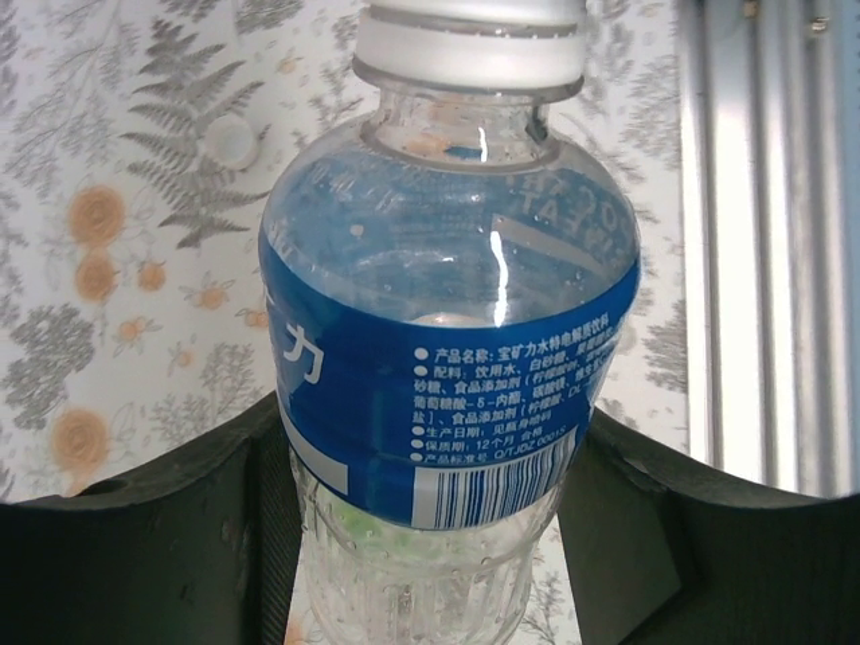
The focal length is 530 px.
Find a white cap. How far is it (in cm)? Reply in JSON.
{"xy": [231, 144], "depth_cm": 33.7}
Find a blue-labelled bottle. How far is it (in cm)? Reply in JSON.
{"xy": [449, 247], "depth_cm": 7.0}
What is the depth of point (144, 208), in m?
0.34
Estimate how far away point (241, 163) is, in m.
0.34
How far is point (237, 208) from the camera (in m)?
0.34
